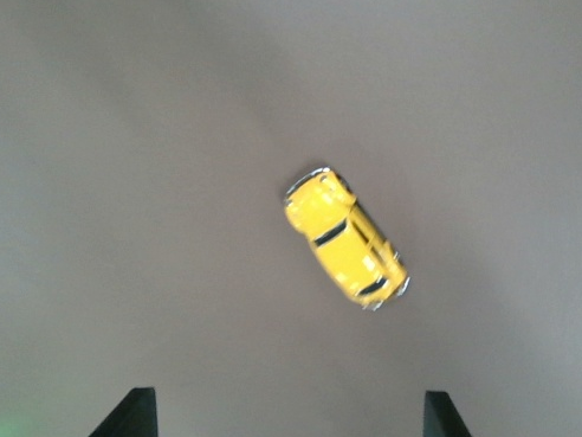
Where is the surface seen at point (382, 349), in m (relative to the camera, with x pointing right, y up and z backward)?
(0.074, -0.106, -0.361)

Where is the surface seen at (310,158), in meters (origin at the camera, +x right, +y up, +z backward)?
(0.015, 0.044, -0.333)

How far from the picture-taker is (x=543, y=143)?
295 millimetres

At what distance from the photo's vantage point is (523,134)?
0.296 m

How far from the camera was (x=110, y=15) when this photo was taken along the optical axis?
337mm

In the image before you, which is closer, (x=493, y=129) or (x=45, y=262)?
(x=493, y=129)

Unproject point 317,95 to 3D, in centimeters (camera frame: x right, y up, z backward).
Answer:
(1.9, 8.5, -32.1)

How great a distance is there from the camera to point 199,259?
0.374 metres

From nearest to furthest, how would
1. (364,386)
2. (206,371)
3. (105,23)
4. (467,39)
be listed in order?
(467,39), (105,23), (364,386), (206,371)

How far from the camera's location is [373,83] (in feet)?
1.017

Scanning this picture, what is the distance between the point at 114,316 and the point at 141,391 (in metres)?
0.282

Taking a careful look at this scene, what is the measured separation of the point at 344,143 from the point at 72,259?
251 mm

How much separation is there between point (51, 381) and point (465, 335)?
0.379 m

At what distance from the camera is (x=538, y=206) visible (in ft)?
1.004

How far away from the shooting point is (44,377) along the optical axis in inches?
17.38

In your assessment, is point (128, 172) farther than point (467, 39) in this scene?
Yes

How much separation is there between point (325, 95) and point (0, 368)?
400mm

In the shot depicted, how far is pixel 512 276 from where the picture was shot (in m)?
0.323

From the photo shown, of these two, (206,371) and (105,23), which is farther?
(206,371)

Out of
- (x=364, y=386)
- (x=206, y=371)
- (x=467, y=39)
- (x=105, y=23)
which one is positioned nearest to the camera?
(x=467, y=39)

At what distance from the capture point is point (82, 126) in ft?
1.197

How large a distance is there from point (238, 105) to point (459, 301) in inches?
8.60

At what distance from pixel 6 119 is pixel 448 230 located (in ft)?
1.157
